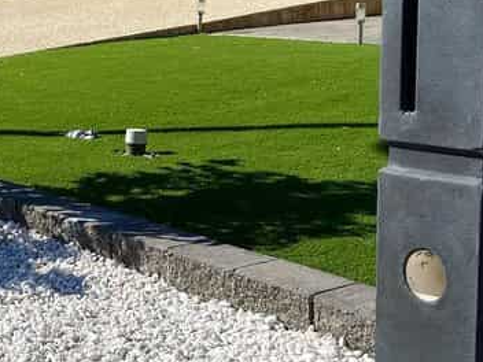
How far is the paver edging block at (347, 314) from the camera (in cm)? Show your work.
Edge pixels: (351, 283), (351, 349)
Physical size: about 23.0 cm
Size in the image = 349 - 283 = 66 px
Focal length: about 1190 px
Distance = focal length * physical size / size in the image = 1190 * 23.0 / 66 = 414.7 cm
